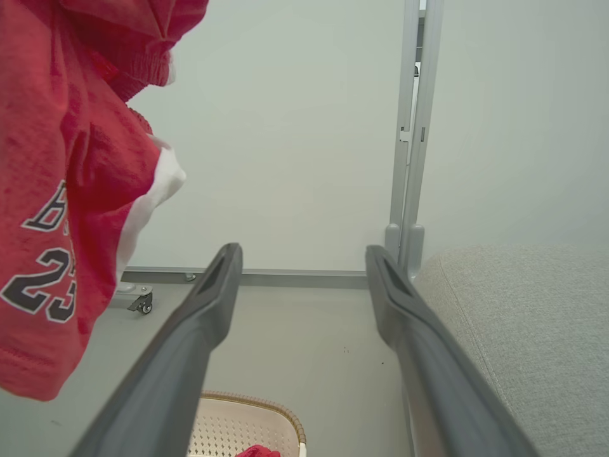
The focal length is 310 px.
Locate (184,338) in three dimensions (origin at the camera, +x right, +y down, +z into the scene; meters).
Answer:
(-0.029, 0.027, 0.073)

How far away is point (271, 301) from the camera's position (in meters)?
0.962

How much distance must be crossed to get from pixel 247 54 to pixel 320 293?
703mm

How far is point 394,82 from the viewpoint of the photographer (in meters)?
0.753

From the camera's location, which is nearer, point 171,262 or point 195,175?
point 195,175

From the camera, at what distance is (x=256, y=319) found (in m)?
0.887

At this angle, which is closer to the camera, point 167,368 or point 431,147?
point 167,368

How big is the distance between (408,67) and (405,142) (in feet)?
0.574

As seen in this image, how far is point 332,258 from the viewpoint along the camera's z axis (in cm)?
95.0

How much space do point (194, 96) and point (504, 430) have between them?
0.899m

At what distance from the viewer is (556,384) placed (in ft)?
0.919

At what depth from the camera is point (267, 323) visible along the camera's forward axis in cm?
87.5

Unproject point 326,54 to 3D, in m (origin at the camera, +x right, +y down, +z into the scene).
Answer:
(0.053, -0.416, 0.740)

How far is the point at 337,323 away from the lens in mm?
864

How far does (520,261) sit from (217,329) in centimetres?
50.3

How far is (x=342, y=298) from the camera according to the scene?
3.147 feet

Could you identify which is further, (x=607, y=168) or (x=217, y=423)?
(x=607, y=168)
